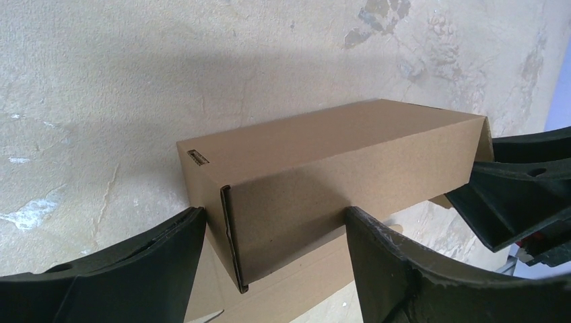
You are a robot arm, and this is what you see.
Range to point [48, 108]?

About 14.1 centimeters from the camera.

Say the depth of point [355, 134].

Roughly 16.7 centimeters.

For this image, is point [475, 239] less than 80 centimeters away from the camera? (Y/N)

Y

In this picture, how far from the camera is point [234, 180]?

Around 11.6 centimeters.

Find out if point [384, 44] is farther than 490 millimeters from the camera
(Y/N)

N

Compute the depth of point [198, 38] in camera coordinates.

The camera is 17.3 centimeters from point [198, 38].

